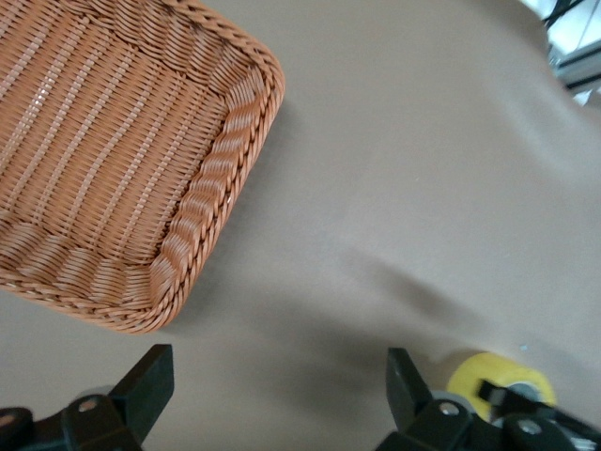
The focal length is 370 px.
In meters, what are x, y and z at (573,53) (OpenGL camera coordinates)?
(0.321, 0.210, -0.430)

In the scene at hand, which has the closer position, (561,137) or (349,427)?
(349,427)

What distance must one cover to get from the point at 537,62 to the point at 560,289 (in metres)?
0.289

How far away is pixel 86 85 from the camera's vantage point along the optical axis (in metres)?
0.303

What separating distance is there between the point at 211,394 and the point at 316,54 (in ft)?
1.142

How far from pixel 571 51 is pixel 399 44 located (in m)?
0.223

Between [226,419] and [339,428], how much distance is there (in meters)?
0.122

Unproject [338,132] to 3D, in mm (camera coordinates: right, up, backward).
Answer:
(36, 99, -374)

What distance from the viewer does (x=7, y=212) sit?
291mm

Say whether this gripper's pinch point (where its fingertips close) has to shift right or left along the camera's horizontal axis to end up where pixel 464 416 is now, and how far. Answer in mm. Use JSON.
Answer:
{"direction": "right", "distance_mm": 55}

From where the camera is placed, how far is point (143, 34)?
0.298 metres

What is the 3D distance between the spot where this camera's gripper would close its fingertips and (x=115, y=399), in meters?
0.071

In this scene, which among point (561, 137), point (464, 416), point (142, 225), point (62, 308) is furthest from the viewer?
point (561, 137)

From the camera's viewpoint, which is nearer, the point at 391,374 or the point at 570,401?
the point at 391,374

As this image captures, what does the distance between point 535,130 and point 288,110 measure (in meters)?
0.315

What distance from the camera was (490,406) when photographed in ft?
1.232

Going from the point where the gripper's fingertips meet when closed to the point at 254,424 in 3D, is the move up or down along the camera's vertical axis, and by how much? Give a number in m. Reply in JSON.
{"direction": "down", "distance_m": 0.131}

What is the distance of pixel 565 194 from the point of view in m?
0.466

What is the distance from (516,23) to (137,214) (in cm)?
47.6

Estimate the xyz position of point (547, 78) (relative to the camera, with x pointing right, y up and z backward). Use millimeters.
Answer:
(301, 186, -444)

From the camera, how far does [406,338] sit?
1.335ft

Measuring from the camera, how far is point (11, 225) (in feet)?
0.935

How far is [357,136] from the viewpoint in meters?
0.380

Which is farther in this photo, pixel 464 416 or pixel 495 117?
pixel 495 117

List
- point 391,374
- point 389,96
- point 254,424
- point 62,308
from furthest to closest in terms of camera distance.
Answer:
point 389,96, point 254,424, point 62,308, point 391,374

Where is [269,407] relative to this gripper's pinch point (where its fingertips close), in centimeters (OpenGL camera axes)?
(-2.4, -11.6, -19.9)

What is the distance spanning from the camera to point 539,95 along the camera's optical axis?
1.458 ft
